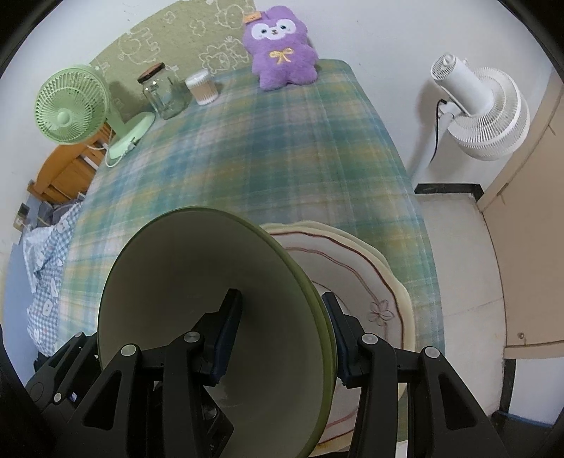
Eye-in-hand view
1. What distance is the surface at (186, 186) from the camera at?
30.4 cm.
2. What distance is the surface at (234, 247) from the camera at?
9.4 cm.
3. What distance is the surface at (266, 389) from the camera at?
10.2 cm.
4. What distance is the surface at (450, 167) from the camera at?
75.8 cm.
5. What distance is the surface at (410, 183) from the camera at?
22.9 cm.
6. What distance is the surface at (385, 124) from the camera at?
59.4 cm.
